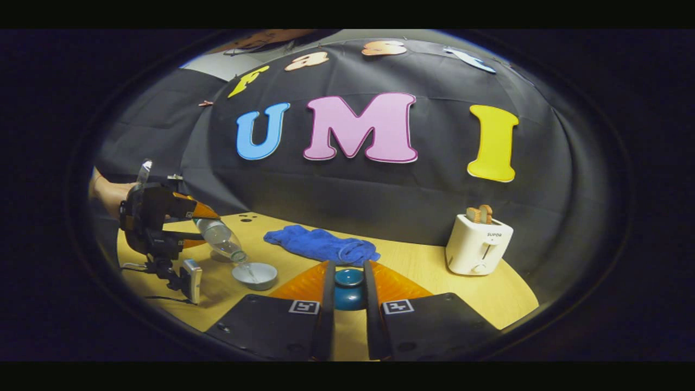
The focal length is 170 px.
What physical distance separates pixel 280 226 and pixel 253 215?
0.268m

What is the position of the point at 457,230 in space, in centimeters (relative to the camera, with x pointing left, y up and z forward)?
(-31.8, -7.2, 38.9)

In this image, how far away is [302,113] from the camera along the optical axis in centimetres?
49.9

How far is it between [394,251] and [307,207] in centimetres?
39.2

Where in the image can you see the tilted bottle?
(220,239)

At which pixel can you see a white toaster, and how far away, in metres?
(479,244), 0.276 metres

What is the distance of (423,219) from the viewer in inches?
20.22

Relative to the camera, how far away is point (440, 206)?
0.474 m

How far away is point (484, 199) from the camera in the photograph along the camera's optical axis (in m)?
0.400

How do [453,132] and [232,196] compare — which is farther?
[232,196]

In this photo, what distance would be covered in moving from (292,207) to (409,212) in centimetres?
47.4

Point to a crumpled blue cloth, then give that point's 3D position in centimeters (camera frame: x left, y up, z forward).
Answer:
(323,244), at (7.4, -12.3, 48.2)

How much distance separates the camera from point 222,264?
0.288m

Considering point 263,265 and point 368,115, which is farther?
point 368,115

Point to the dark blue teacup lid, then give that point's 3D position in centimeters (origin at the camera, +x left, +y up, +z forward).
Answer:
(349, 289), at (-0.1, -6.7, 10.8)

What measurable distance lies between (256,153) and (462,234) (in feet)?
2.799

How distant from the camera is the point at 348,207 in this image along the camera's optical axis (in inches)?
23.38

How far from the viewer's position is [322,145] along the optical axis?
0.526m

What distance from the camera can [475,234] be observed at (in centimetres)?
28.3

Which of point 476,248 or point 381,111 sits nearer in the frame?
point 476,248

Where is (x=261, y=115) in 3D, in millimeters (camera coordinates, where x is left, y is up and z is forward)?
(398, 487, 549)
